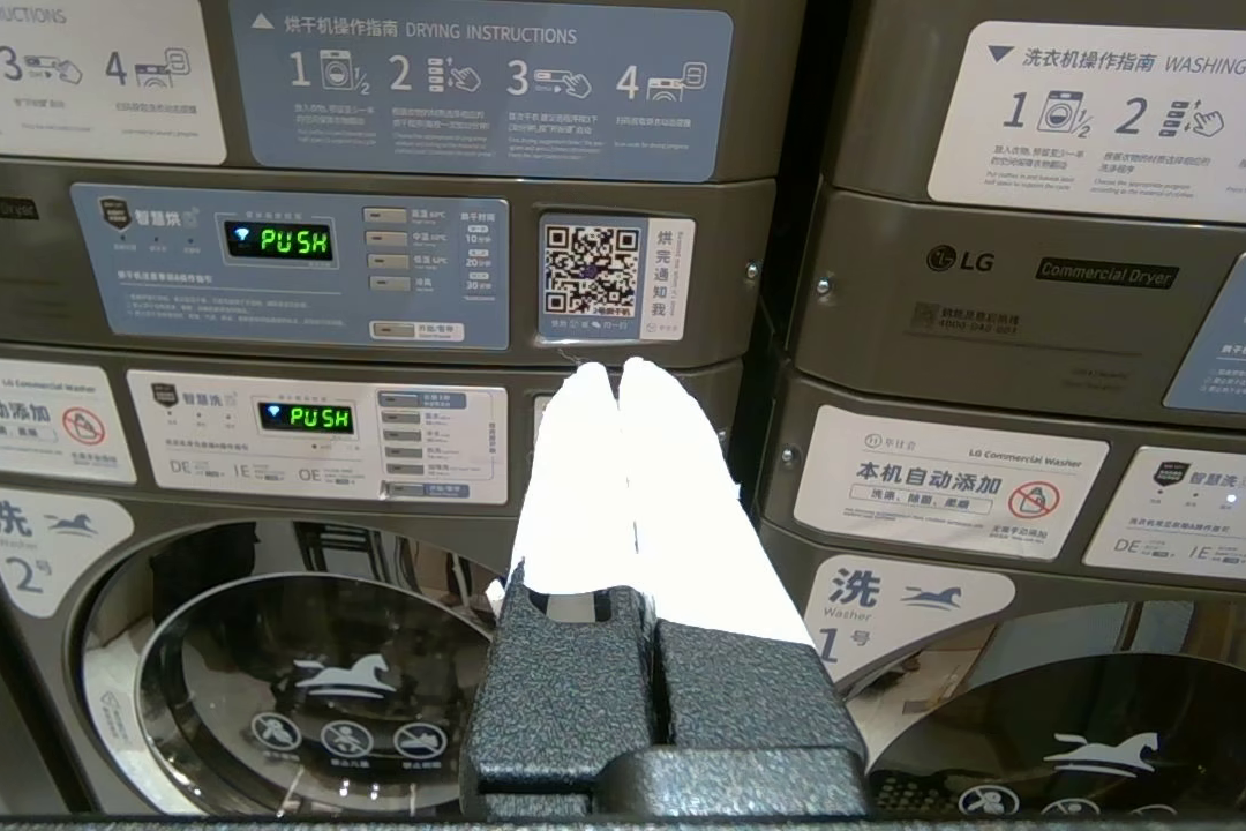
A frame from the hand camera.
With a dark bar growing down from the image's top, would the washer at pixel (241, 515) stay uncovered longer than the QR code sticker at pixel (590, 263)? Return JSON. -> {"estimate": "yes"}
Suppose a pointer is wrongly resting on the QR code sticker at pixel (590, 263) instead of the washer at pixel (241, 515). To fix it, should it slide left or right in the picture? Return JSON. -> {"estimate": "left"}
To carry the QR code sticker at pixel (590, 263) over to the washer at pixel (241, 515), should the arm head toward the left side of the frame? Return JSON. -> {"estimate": "yes"}
